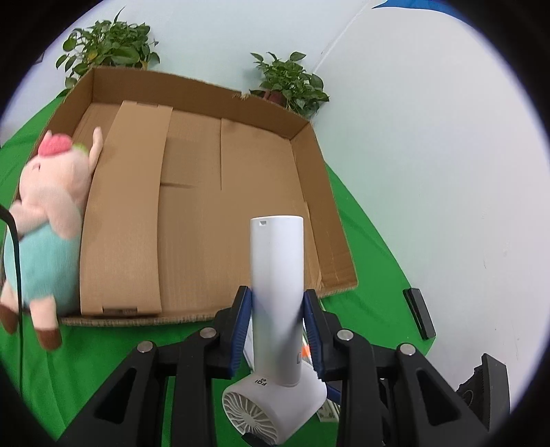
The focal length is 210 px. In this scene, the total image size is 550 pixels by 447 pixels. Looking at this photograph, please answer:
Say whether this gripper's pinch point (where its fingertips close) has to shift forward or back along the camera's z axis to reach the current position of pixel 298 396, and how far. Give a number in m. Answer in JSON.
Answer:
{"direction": "back", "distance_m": 0.024}

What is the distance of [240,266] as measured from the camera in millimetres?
283

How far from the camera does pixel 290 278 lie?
0.359ft

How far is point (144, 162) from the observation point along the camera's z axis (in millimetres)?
185

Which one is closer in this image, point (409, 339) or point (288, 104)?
point (409, 339)

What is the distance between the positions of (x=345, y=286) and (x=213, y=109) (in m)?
0.39

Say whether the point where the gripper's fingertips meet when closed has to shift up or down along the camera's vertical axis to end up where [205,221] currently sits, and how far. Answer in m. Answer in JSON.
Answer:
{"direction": "up", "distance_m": 0.057}

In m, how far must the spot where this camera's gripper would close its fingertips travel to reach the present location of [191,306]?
0.15

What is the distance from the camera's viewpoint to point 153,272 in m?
0.16

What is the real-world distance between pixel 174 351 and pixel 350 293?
14.88 inches

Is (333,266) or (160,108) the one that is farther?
(333,266)

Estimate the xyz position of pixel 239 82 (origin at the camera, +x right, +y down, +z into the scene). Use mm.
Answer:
(-205, -858, 915)

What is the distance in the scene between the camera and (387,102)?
611 mm

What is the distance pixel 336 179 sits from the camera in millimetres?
797

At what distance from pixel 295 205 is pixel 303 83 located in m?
0.82

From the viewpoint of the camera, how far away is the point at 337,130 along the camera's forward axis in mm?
838

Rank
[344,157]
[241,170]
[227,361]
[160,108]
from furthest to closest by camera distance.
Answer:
1. [344,157]
2. [241,170]
3. [160,108]
4. [227,361]

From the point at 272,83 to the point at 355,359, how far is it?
1.08 meters

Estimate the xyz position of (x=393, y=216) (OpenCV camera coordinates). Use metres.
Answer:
(0.397, -0.075, 0.637)

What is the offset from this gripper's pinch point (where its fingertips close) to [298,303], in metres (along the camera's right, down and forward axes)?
(0.012, 0.001, -0.017)

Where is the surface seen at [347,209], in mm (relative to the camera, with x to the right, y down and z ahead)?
(222, -92, 638)

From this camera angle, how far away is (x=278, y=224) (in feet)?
0.35

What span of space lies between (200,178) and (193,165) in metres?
0.03

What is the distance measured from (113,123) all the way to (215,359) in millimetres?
272

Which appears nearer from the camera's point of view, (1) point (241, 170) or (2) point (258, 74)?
(1) point (241, 170)

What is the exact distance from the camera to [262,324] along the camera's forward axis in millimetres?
114

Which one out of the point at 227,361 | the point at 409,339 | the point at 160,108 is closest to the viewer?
the point at 227,361
